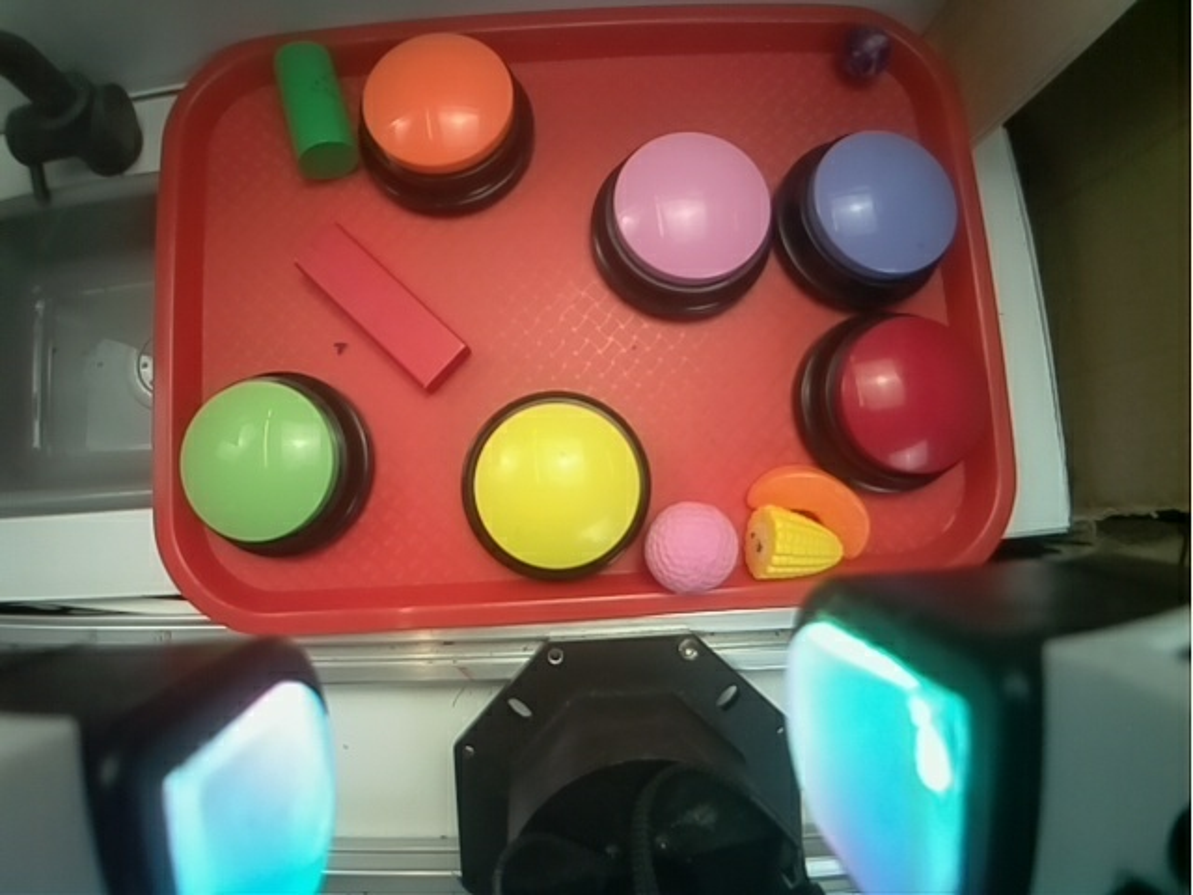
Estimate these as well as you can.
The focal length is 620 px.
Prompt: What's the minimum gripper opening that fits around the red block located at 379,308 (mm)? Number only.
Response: 30

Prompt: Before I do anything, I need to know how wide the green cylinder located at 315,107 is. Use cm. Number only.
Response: 3.1

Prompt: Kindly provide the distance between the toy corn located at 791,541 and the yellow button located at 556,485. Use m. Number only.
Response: 0.111

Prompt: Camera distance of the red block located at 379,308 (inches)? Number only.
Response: 11.8

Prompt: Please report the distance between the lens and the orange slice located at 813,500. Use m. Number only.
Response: 0.289

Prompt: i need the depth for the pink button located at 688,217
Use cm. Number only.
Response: 27.8

